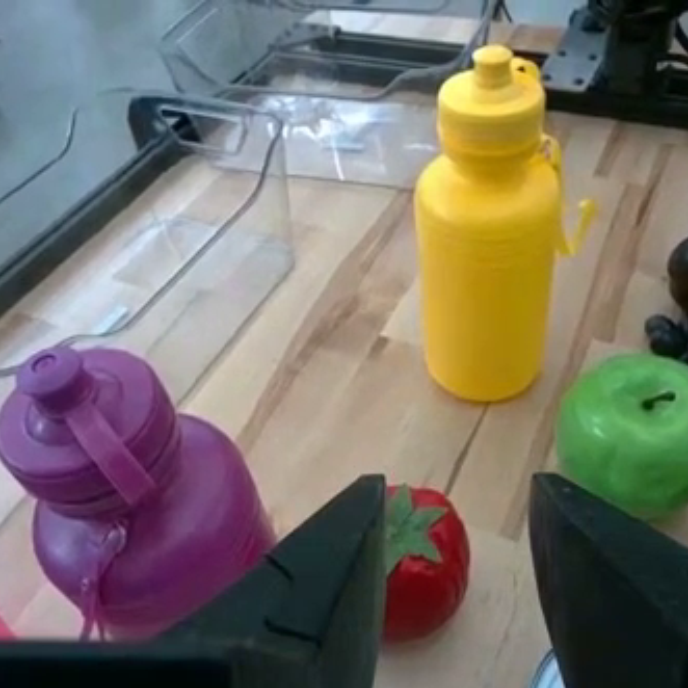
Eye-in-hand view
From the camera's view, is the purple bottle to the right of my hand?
no
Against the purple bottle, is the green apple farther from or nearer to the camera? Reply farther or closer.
farther
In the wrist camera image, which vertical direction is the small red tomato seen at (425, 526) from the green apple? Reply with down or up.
down
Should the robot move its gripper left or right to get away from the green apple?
left
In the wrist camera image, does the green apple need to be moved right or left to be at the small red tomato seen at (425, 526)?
left
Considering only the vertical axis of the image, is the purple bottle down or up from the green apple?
down
